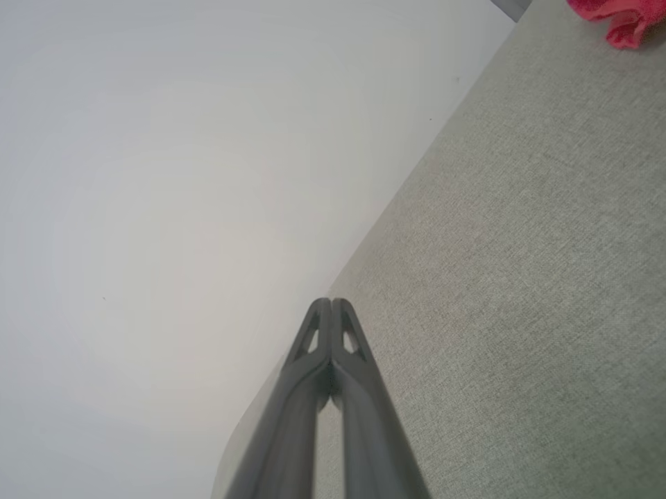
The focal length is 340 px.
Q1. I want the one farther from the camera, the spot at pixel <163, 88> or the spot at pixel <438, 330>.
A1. the spot at pixel <163, 88>

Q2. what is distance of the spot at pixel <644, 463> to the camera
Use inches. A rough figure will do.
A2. ~5 in

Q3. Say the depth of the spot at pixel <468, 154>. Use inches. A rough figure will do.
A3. ~11 in

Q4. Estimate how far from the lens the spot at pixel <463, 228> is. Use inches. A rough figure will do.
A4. ~10 in

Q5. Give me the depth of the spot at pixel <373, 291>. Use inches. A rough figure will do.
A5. ~13 in

